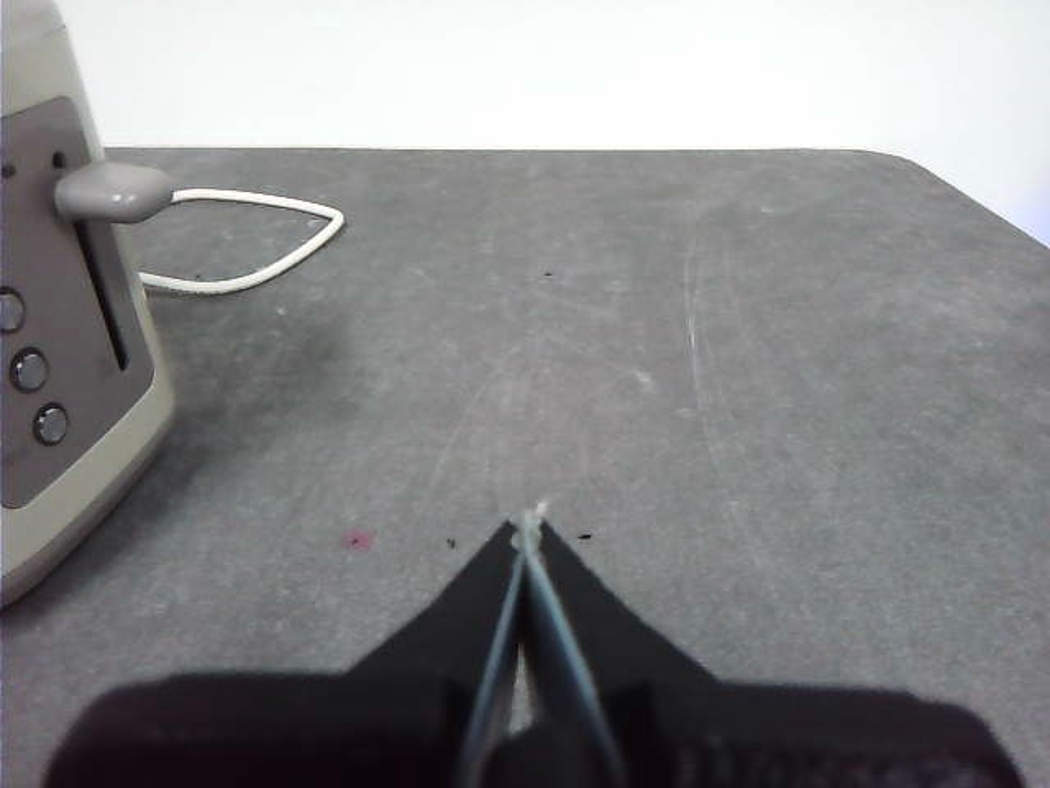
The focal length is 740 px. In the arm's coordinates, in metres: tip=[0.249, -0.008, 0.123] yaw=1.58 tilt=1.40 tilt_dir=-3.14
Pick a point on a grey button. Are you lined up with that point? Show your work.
Grey button: pixel (12, 311)
Where the gripper would land, going straight down: below the picture
Error right in the picture ~ -0.154 m
Error up in the picture ~ 0.098 m
Picture right, in the arm's axes = (cos(yaw), sin(yaw)) = (cos(1.58), sin(1.58)) = (-0.009, 1.000)
Picture up, in the arm's axes = (-sin(yaw), cos(yaw)) = (-1.000, -0.009)
Move = error right * picture right + error up * picture up = -0.154 * (-0.009, 1.000) + 0.098 * (-1.000, -0.009) = (-0.097, -0.155) m
Goal = tip + move = (0.249, -0.008) + (-0.097, -0.155) = (0.152, -0.163) m
Distance to move = sqrt((-0.097)**2 + (-0.155)**2) = 0.183 m
Lined up (within 0.02 m)? 0.183 >= 0.02, so no
